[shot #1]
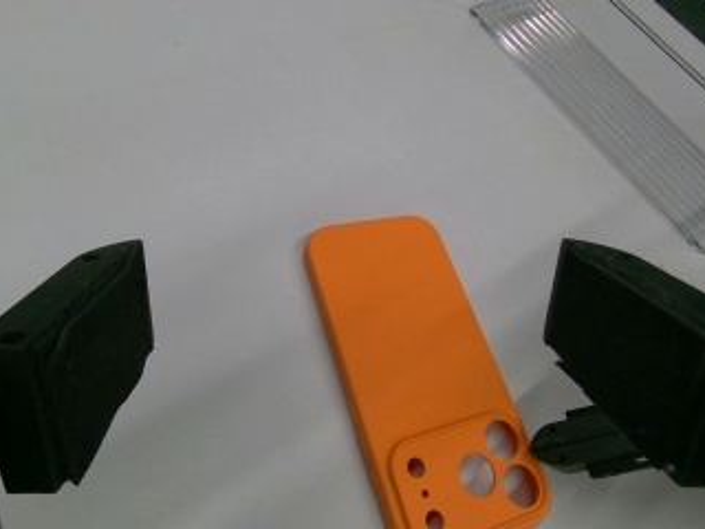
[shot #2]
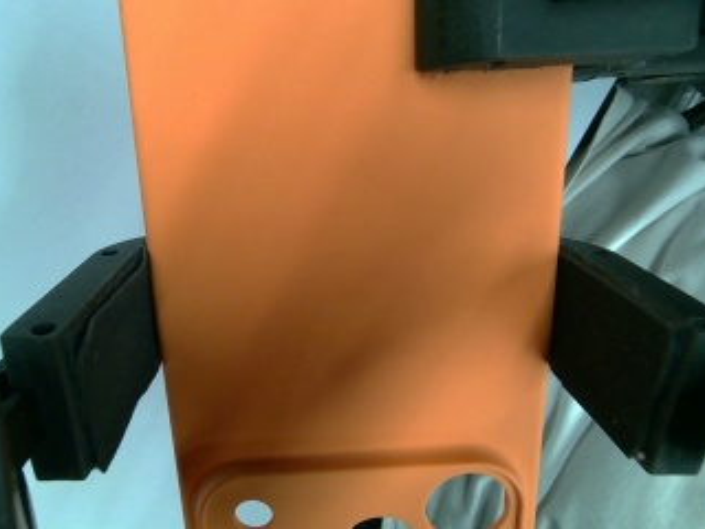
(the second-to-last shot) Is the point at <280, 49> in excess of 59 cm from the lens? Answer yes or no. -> no
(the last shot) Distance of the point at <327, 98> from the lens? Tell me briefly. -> Estimated at 7.4 cm.
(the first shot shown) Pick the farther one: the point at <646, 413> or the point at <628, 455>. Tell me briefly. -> The point at <628, 455>, I'd say.
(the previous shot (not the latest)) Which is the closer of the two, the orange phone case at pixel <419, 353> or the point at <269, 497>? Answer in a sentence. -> The point at <269, 497> sits closer.
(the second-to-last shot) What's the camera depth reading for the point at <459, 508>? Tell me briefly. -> Approximately 19.6 cm.
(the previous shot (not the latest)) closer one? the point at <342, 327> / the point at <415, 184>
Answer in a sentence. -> The point at <342, 327> is closer.
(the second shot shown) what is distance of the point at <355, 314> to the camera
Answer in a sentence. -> I'd estimate 8.2 cm.
